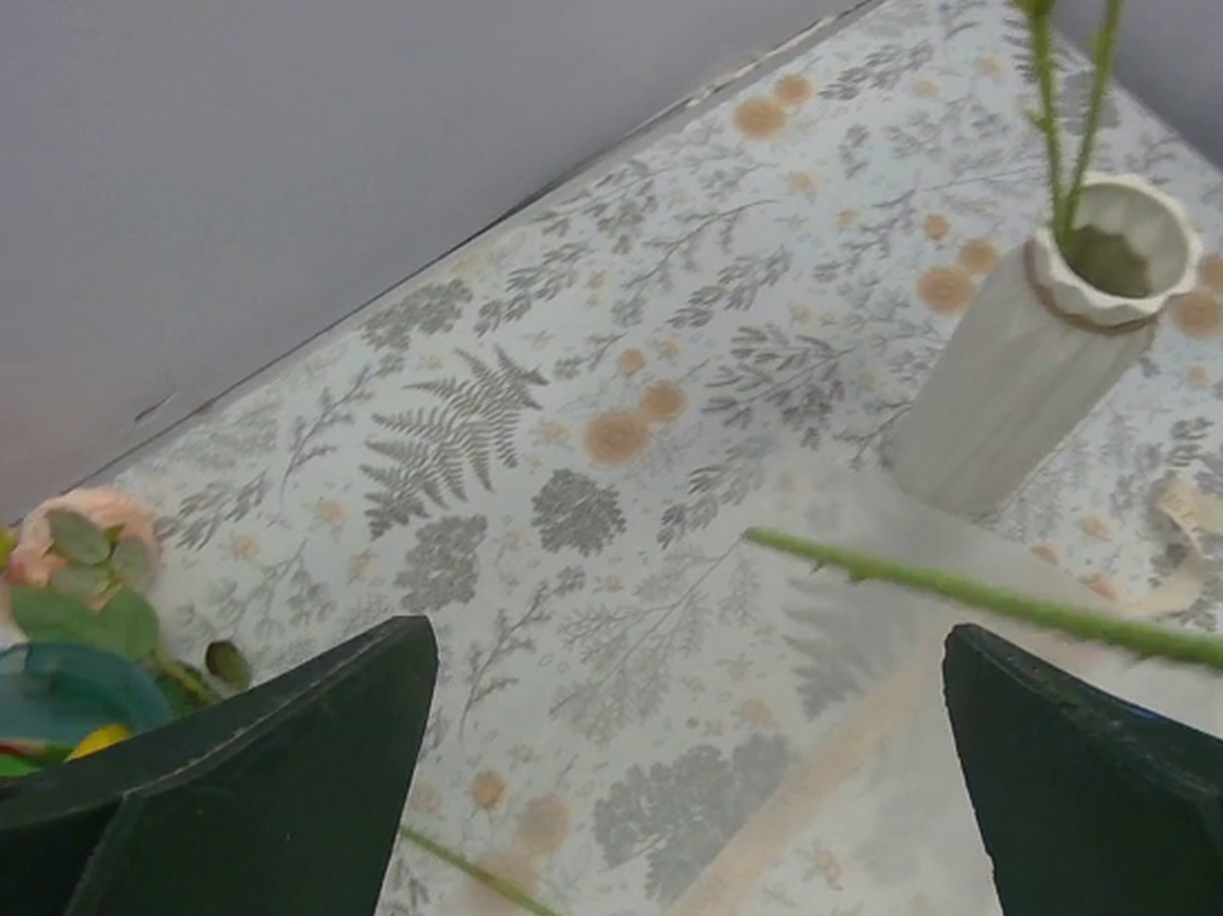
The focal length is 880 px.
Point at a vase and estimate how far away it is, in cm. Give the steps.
Position in the image: (1046, 339)
Opposite edges: (978, 289), (1098, 399)
Size in the image = √((1098 − 978)² + (399 − 289)²) = 163 px
True size ≈ 7.7 cm
Depth = focal length × true size / size in the image = 880 × 7.7 / 163 = 41.6 cm
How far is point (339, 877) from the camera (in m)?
0.112
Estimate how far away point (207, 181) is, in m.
0.483
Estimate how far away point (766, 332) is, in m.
0.615
